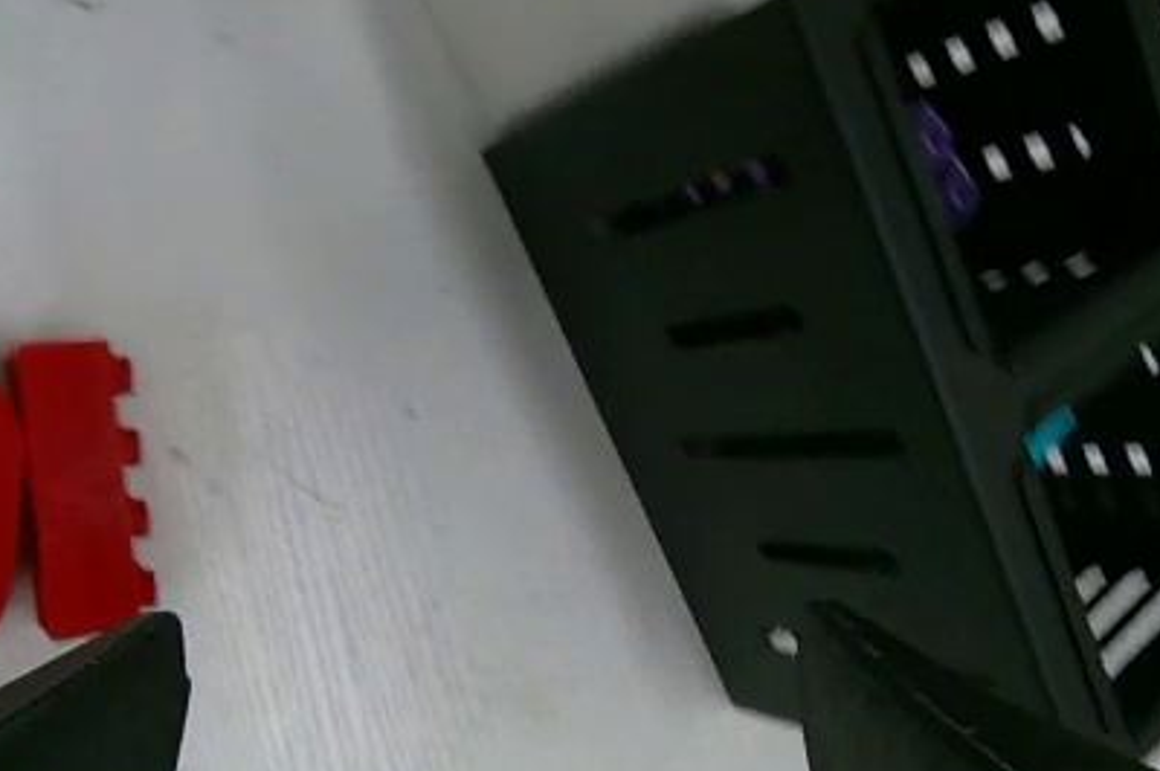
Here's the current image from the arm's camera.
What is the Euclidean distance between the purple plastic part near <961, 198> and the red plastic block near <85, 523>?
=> 23.1 cm.
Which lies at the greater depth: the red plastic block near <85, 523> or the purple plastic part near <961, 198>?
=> The purple plastic part.
